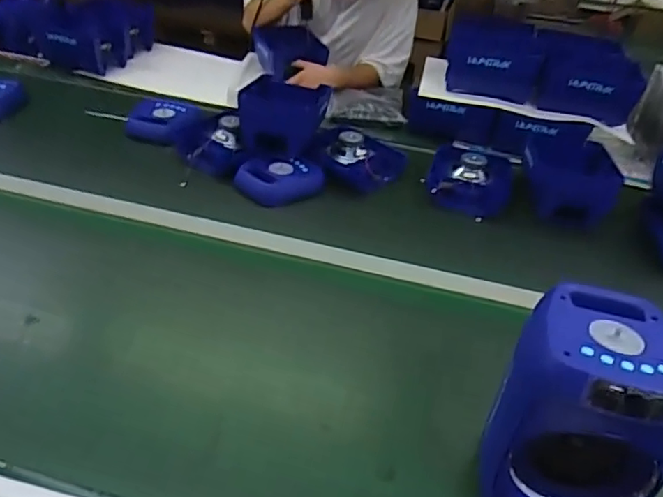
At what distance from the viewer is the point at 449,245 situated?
126.0cm

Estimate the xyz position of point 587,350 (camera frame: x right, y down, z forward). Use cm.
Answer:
(24.9, 9.9, 53.7)

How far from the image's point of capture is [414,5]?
1665 millimetres

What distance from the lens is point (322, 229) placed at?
1272mm

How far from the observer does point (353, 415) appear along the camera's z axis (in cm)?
96.1

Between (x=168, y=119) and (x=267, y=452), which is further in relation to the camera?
(x=168, y=119)

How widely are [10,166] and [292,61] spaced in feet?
2.77

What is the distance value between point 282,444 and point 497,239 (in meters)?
0.67

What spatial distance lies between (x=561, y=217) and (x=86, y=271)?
38.20 inches

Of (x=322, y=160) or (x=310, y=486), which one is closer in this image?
(x=310, y=486)

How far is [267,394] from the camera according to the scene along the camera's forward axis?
0.91 meters

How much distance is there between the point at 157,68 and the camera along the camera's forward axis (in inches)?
71.34

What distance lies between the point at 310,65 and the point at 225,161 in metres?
0.55

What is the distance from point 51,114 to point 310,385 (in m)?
1.04

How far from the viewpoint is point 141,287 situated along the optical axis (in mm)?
948

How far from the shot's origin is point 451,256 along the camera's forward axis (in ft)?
4.16

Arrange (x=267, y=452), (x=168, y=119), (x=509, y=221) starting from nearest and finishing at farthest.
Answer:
(x=267, y=452)
(x=509, y=221)
(x=168, y=119)

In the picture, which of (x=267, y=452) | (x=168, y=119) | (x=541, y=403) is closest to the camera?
(x=541, y=403)

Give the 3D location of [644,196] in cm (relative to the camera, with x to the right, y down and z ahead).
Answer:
(66.7, -11.1, 117.8)

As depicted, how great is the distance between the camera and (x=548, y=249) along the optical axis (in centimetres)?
124.0

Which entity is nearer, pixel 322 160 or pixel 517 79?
pixel 322 160

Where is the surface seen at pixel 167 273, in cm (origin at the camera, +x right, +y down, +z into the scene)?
(-28.8, 4.5, 96.8)

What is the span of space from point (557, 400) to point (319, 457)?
1.629 feet
